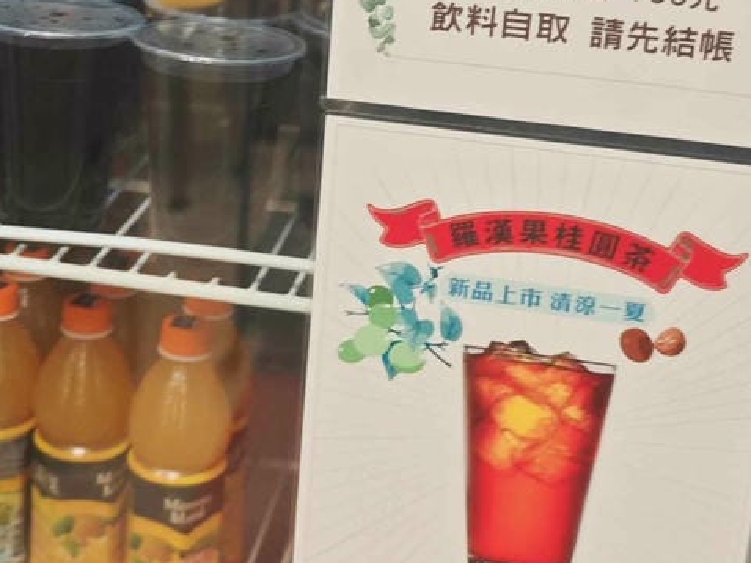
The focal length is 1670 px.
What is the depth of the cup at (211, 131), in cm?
95.0
